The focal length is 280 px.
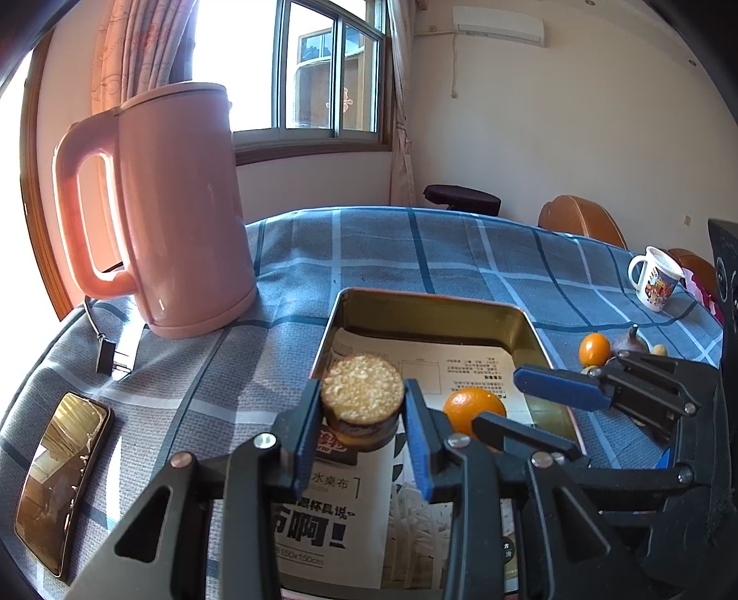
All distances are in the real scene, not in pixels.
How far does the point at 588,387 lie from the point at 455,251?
27.2cm

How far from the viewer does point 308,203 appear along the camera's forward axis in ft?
4.71

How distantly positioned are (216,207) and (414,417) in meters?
0.24

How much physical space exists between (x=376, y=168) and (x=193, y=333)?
6.834 ft

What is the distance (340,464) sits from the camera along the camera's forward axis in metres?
0.14

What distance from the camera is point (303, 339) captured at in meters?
0.23

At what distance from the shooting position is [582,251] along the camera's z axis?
1.214 ft

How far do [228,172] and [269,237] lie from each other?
132 millimetres

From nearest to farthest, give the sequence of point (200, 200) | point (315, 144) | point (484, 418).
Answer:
point (484, 418), point (200, 200), point (315, 144)

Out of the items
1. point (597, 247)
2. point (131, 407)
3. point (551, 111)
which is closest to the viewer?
point (131, 407)

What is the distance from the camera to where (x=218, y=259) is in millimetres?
233

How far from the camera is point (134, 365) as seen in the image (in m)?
0.20

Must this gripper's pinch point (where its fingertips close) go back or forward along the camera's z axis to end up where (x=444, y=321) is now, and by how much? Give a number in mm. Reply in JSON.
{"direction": "forward", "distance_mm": 93}

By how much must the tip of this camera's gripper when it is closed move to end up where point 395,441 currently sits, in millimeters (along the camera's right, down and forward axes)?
(21, 41, 26)

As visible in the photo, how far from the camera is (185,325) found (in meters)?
0.23

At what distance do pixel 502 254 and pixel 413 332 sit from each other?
217mm

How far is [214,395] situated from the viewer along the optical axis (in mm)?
174

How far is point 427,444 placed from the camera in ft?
0.25

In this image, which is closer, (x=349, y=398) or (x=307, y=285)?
(x=349, y=398)

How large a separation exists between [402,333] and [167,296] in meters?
0.21

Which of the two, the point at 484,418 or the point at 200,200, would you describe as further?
the point at 200,200

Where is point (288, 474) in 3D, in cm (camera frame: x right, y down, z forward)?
(-2.1, 4.4, 6.9)

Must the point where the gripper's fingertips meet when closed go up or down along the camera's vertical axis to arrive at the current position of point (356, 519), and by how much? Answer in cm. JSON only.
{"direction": "down", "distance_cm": 6.8}

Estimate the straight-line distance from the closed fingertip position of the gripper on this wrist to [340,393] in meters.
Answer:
0.03

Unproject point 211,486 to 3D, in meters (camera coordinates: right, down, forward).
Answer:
(-0.044, 0.050, 0.063)

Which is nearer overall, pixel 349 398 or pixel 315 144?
pixel 349 398

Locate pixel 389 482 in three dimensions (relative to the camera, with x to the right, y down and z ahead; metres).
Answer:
(0.016, 0.091, 0.135)
